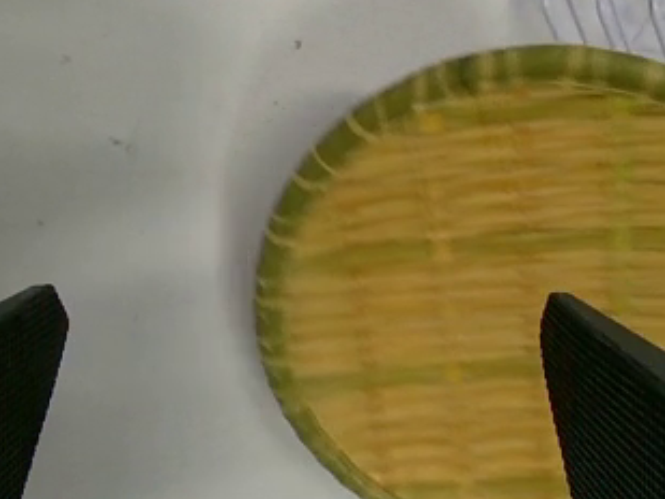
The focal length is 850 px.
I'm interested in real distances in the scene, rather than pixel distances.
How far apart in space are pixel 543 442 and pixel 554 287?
5.4 cm

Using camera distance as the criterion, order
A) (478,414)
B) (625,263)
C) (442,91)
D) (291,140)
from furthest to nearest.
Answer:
(291,140), (478,414), (625,263), (442,91)

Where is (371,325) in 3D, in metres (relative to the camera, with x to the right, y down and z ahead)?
(0.012, 0.023, 0.262)

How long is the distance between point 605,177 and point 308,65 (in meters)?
0.114

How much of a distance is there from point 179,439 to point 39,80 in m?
0.129

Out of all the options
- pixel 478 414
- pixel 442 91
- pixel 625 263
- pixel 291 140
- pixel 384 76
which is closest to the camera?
pixel 442 91

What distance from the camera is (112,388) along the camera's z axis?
269 mm

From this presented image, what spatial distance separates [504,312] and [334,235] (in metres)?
0.058

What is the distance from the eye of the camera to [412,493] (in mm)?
281

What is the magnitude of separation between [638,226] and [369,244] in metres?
0.078

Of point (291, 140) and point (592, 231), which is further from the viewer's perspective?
point (291, 140)

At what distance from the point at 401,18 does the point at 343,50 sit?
0.033 m

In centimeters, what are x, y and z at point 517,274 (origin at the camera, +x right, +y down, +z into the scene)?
(5.6, 0.7, 25.5)

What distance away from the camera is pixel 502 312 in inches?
10.23

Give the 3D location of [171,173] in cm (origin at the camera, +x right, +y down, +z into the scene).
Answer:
(-5.2, -2.5, 26.9)

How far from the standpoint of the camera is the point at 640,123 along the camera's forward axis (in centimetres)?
23.1

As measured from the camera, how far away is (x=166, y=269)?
0.275 metres

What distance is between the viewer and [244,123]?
0.934 ft

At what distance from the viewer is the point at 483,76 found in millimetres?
224

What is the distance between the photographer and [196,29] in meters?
0.266

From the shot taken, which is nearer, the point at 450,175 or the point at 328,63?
the point at 450,175

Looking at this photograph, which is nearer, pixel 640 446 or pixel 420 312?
pixel 640 446

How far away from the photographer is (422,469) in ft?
0.914
